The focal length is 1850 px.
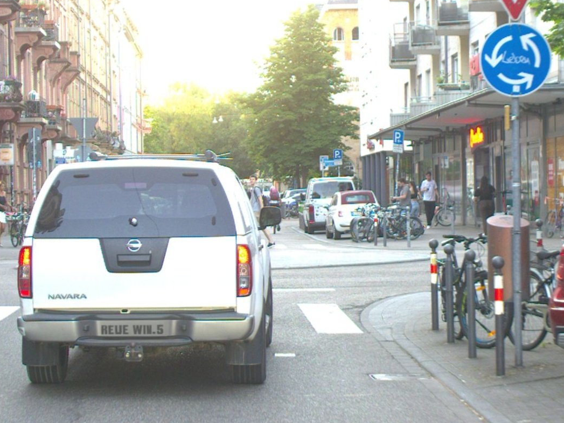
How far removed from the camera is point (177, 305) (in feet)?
43.6

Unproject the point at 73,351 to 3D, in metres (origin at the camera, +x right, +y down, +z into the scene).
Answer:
(-1.60, 1.07, 14.15)

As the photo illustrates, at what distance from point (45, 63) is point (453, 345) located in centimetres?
6277

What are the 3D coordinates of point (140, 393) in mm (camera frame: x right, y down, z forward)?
(-1052, 1343, 13713)

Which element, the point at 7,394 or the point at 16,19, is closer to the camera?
the point at 7,394

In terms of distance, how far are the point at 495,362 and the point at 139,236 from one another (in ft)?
12.3

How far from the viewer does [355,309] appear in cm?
2247

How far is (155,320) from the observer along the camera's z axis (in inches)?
523

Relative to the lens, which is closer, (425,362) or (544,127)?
(425,362)

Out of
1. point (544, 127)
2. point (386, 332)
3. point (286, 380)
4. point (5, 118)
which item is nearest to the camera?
point (286, 380)

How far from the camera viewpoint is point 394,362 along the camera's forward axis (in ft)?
53.2

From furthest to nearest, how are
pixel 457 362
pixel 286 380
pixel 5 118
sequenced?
pixel 5 118 → pixel 457 362 → pixel 286 380

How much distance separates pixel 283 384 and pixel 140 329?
172 centimetres

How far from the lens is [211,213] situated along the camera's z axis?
1473 centimetres

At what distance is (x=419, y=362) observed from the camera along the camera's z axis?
53.1 ft

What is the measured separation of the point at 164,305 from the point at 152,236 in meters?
0.50

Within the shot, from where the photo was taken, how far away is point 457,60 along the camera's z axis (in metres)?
68.7

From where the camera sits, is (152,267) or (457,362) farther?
(457,362)

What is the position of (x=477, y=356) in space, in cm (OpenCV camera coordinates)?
(170, 126, 1610)

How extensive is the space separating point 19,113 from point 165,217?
5052 centimetres

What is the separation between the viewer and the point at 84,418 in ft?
39.9

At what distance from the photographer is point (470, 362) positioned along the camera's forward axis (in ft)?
51.6

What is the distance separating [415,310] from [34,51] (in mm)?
52901
